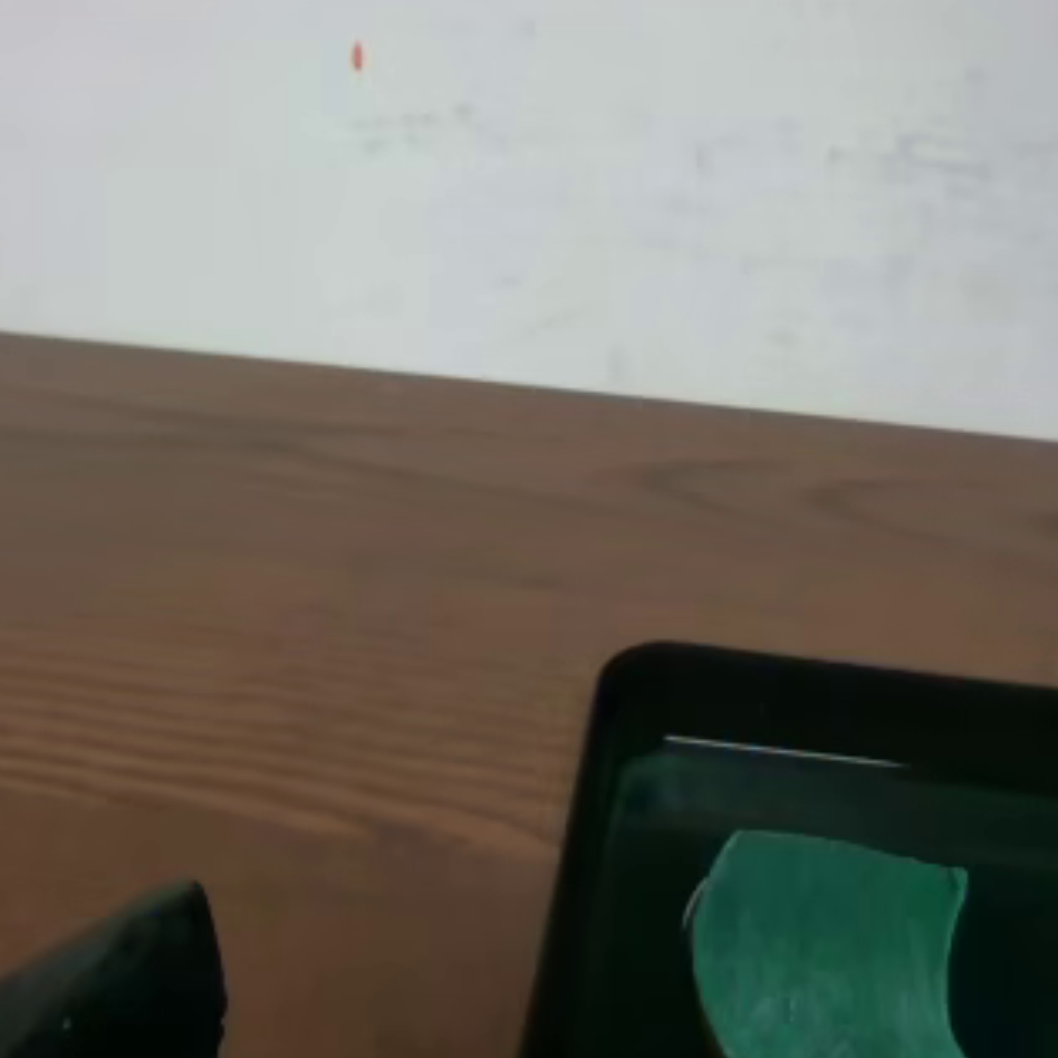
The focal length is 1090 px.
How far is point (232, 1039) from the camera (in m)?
0.26
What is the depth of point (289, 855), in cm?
31.4
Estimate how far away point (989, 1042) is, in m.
0.27
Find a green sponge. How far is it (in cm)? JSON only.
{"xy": [825, 919], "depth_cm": 26.9}
